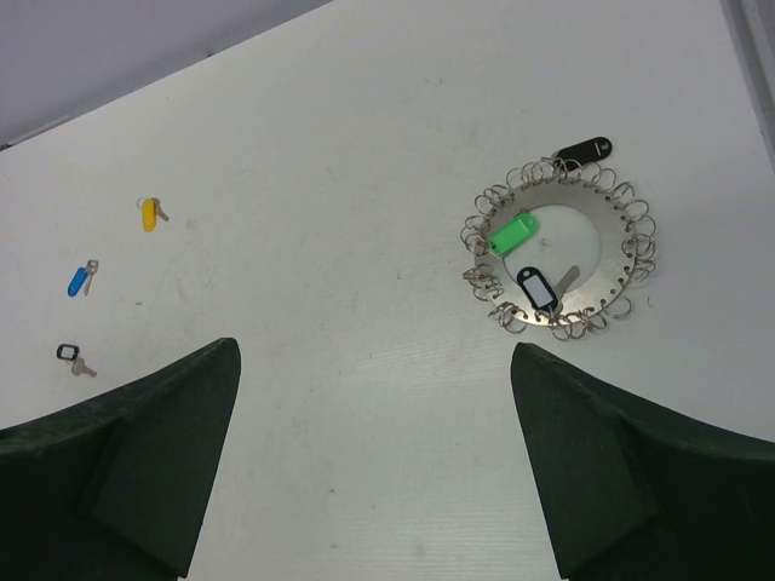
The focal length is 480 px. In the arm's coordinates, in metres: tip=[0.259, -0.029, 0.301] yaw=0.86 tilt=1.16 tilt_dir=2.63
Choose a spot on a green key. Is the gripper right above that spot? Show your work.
Green key: pixel (523, 226)
Where the gripper would land: (522, 387)
Error right in the image ~ 0.012 m
Error up in the image ~ 0.146 m
Image right, in the arm's axes = (cos(yaw), sin(yaw)) = (cos(0.86), sin(0.86)) = (0.652, 0.758)
Image up, in the arm's axes = (-sin(yaw), cos(yaw)) = (-0.758, 0.652)
Move = error right * image right + error up * image up = 0.012 * (0.652, 0.758) + 0.146 * (-0.758, 0.652) = (-0.103, 0.104) m
Goal = tip + move = (0.259, -0.029) + (-0.103, 0.104) = (0.156, 0.075) m
Length of the move = sqrt((-0.103)**2 + 0.104**2) = 0.146 m
Lined up (within 0.02 m)? 0.146 >= 0.02, so no
